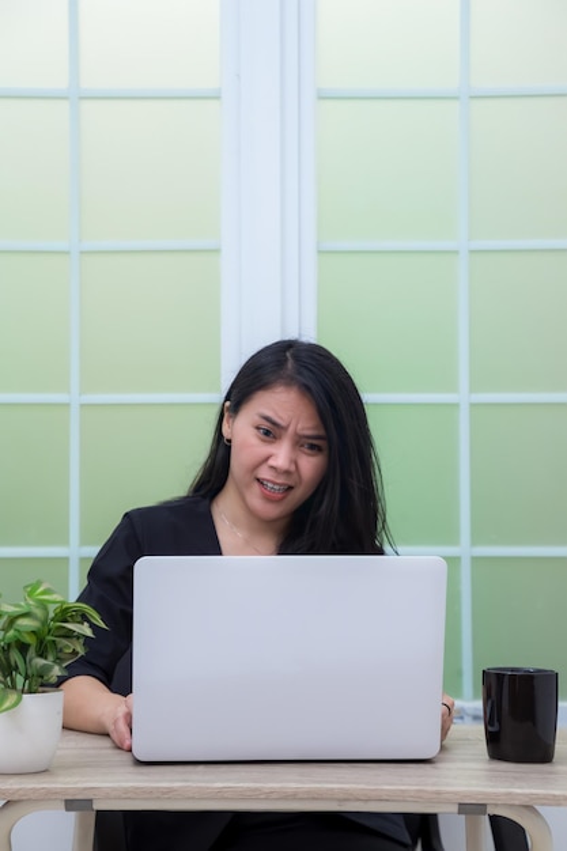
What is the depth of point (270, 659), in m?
2.122
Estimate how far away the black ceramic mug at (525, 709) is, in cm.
219.7
